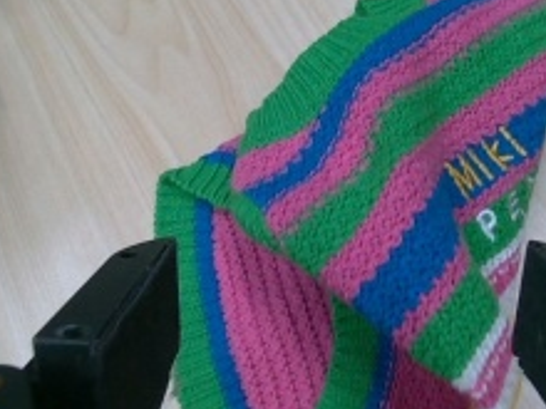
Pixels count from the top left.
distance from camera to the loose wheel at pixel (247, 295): No loose wheel visible.
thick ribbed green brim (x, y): (197, 345)
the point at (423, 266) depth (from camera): 0.15 metres.
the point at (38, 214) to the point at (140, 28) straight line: 0.10 metres.
